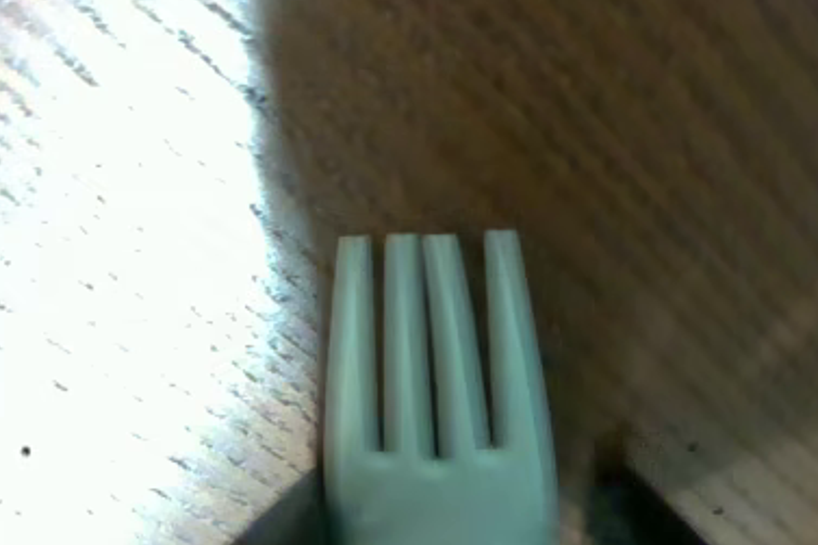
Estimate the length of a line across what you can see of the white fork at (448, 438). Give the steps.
Physical span ≈ 2.6 cm
Edge pixels: (325, 443), (550, 434)
Span in pixels = √((550 - 325)² + (443 - 434)²) = 225 px
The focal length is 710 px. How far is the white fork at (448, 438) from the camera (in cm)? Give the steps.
Depth = focal length · physical span / span in pixels = 710 · 2.6 / 225 = 8.2 cm
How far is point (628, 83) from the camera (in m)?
0.07
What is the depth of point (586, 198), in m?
0.07
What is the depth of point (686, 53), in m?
0.07
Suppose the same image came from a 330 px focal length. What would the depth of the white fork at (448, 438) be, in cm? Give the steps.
Depth = focal length · physical span / span in pixels = 330 · 2.6 / 225 = 3.8 cm
